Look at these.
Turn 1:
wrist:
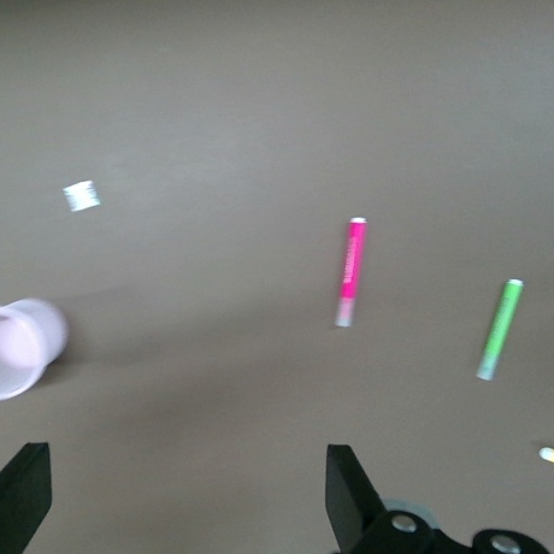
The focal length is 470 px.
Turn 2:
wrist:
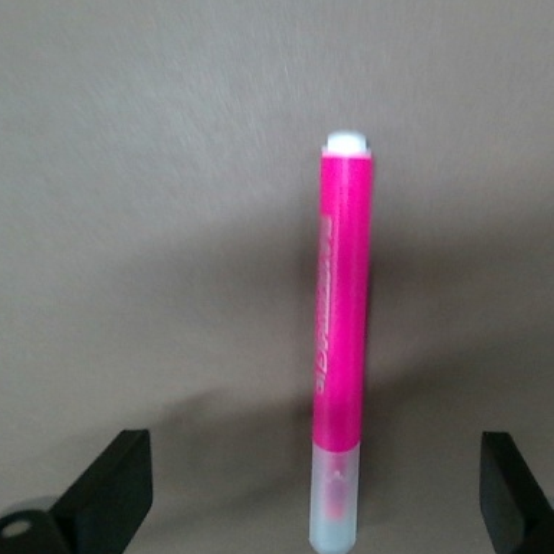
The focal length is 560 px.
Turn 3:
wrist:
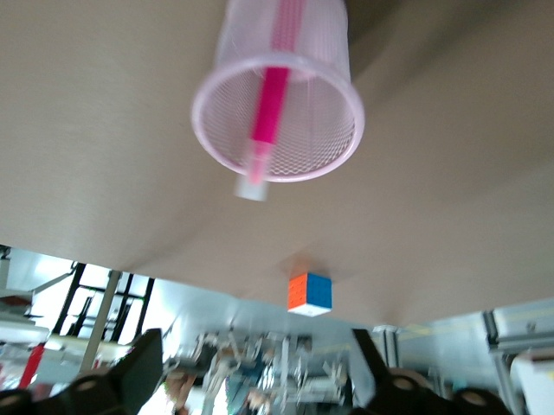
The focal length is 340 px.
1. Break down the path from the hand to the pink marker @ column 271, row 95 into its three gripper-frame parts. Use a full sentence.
For the tool tip to get to the pink marker @ column 271, row 95, move it 0.005 m to the right, 0.126 m up and 0.040 m forward.
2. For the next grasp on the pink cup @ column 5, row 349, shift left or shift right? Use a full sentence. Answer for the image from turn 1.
Compared with the jaws, the pink cup @ column 5, row 349 is off to the left.
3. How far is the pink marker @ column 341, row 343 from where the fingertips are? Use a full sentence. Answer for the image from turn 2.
The gap from the gripper tips to the pink marker @ column 341, row 343 is around 0.031 m.
